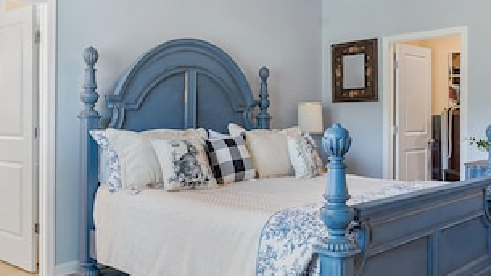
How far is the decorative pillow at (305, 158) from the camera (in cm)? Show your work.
Edge pixels: (298, 132), (310, 177)
Actual size ~ 39.2 cm
Size in pixels = sqrt((310 - 298)**2 + (177 - 132)**2) = 47 px
Focal length ~ 490 px
Distance from the camera = focal length * actual size / size in pixels = 490 * 39.2 / 47 = 408.7 cm
